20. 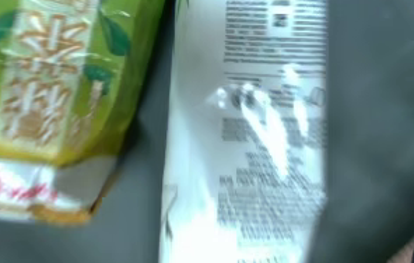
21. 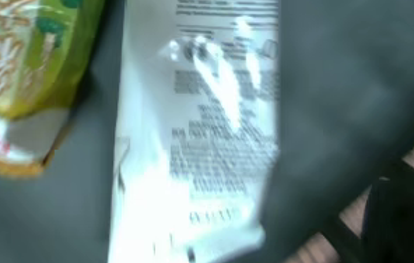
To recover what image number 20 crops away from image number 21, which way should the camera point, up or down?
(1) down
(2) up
(1) down
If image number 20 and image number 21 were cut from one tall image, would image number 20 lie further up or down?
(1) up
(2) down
(1) up
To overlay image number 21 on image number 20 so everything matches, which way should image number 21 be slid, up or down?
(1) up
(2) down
(2) down
